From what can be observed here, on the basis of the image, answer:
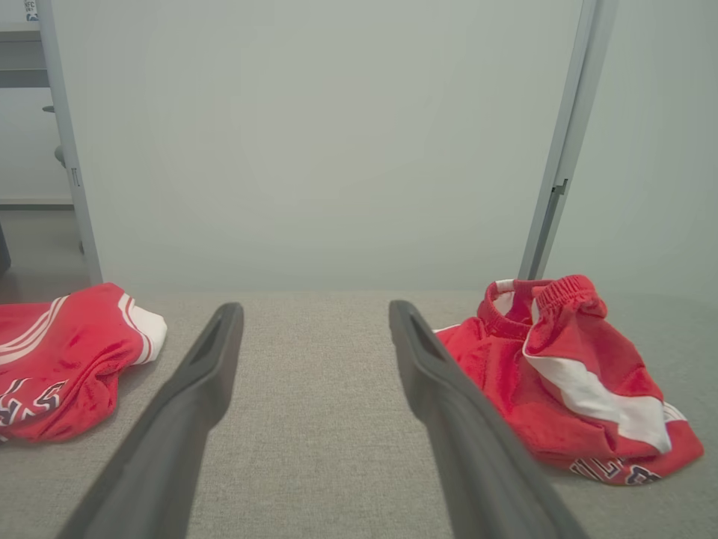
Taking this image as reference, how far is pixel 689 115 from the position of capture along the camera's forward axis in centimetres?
81.0

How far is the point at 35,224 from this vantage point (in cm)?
207.4

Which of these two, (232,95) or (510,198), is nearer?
(232,95)

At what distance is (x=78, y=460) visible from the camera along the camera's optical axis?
22.1 centimetres

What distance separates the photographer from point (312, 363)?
34.1cm

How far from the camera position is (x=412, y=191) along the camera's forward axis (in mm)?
772

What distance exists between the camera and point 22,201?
228.7cm

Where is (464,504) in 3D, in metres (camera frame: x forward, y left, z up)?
(0.061, -0.018, -0.039)

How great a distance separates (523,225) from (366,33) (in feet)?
1.658

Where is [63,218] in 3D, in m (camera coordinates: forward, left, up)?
(2.236, 1.954, 0.346)

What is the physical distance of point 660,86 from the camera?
0.779m

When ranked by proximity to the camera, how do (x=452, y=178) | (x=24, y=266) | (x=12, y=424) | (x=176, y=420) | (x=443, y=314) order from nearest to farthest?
(x=176, y=420) → (x=12, y=424) → (x=443, y=314) → (x=452, y=178) → (x=24, y=266)

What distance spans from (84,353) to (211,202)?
490 mm

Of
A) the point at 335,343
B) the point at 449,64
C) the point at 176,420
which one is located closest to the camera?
the point at 176,420

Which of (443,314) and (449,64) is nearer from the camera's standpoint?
(443,314)

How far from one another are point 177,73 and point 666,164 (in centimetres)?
100.9

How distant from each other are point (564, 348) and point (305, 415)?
0.188m

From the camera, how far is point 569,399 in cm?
24.3

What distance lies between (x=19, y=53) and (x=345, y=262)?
712 millimetres

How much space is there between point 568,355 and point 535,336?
2.3 centimetres

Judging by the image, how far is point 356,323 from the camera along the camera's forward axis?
0.423 metres

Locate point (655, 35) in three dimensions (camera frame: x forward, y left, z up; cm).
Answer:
(73.9, -56.4, 44.5)

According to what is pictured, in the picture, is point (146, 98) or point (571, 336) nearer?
point (571, 336)
